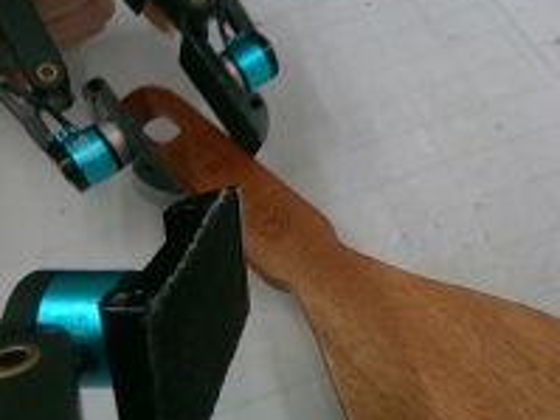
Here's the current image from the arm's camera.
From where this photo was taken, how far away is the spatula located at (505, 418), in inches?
5.5 in.
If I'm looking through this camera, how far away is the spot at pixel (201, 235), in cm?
8.6 cm.
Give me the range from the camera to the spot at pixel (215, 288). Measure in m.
0.090 m.
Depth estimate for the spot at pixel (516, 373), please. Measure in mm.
146 mm.
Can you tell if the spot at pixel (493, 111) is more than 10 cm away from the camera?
Yes.
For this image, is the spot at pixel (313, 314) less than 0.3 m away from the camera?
Yes.
